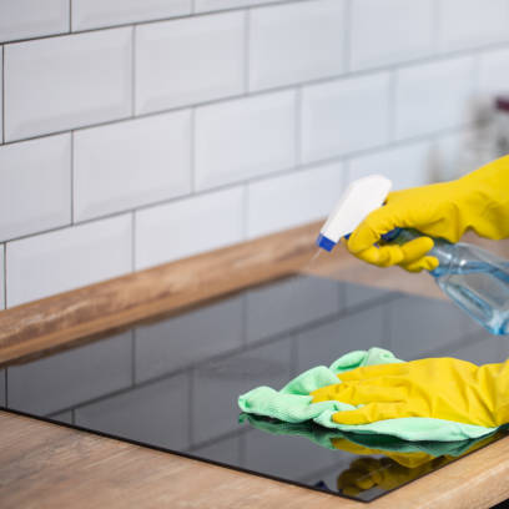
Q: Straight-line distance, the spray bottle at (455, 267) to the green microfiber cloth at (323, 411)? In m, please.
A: about 0.34 m
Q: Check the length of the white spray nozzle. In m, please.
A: about 0.10 m
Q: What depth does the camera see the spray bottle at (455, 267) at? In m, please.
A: about 1.90 m
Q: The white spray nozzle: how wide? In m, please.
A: about 0.03 m
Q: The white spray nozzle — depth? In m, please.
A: about 1.71 m
